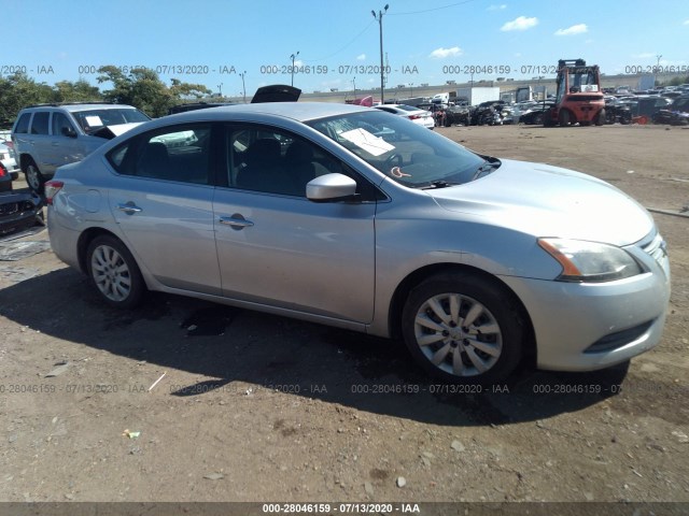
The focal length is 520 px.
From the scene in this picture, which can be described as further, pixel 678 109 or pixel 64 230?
pixel 678 109

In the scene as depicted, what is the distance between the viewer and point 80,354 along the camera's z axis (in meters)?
3.89

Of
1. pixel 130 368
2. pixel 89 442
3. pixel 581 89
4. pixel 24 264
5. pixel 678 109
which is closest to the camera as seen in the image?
pixel 89 442

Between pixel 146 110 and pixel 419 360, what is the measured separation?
3488 cm

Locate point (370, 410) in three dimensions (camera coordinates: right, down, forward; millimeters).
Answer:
(152, 879, 3000)

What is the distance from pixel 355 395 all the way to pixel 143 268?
2.19 m

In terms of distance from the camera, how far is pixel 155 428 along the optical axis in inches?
117

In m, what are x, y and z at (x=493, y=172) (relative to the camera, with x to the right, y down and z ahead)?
(1.08, -0.62, 3.78)

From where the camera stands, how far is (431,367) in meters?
3.17

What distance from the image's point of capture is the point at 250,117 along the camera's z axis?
3.78 m

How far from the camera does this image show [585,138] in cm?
2025

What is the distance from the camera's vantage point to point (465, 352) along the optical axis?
306cm

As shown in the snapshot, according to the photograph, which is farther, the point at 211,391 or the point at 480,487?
the point at 211,391

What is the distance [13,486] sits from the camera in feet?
8.45

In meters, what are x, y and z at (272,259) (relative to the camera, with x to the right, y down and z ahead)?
(-0.49, 0.01, 3.53)

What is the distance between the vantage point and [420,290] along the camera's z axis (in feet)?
10.1

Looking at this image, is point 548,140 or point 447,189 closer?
point 447,189

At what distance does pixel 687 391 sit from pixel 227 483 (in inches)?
102

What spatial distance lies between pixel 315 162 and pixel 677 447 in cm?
258

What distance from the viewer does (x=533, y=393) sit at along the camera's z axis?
120 inches

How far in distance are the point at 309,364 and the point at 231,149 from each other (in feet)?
5.42

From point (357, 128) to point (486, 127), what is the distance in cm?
3202

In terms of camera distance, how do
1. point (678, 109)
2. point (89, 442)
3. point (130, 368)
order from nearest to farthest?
1. point (89, 442)
2. point (130, 368)
3. point (678, 109)
